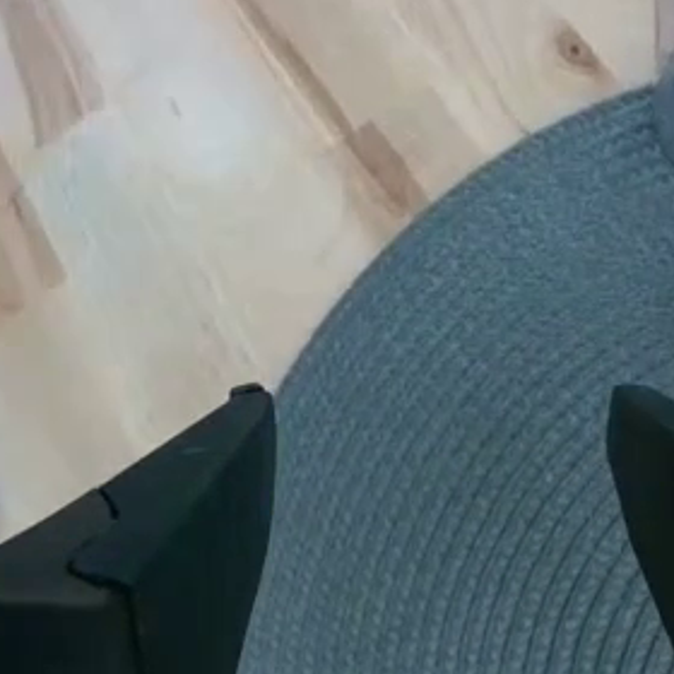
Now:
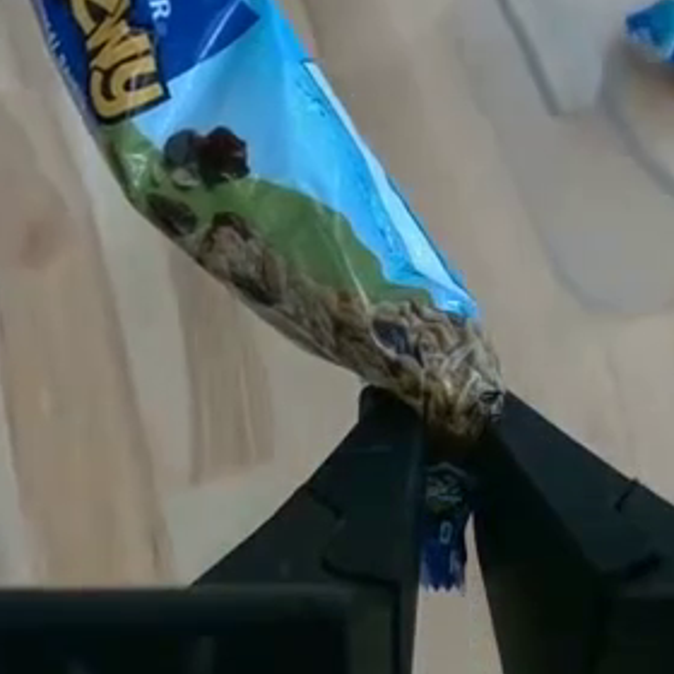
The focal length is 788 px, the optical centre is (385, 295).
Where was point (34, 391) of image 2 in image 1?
out of view
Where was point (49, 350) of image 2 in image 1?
out of view
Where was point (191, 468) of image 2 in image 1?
[33, 137]
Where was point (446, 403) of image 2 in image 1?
moved
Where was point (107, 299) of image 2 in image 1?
out of view
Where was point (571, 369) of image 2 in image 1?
out of view
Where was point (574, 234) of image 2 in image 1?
out of view
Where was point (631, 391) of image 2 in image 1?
out of view
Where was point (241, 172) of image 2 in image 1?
out of view
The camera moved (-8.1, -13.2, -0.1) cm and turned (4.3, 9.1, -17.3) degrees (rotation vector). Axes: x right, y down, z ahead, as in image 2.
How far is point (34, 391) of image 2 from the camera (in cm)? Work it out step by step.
Match in image 1: out of view, so can't triangulate
Depth ~ 26.4 cm
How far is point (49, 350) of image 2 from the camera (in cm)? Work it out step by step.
Match in image 1: out of view, so can't triangulate
Depth ~ 26.9 cm
